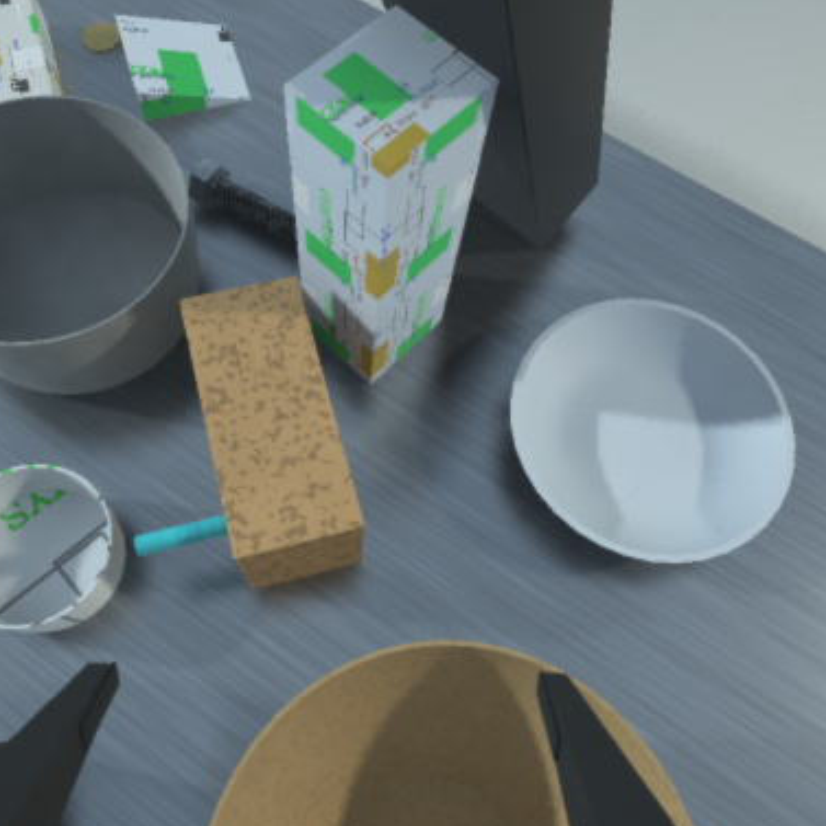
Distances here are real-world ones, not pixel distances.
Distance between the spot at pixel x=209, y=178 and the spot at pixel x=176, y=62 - 82 mm
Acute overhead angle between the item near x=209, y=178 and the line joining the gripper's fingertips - 29 deg
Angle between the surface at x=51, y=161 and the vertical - 8 deg
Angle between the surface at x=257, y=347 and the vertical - 90 deg
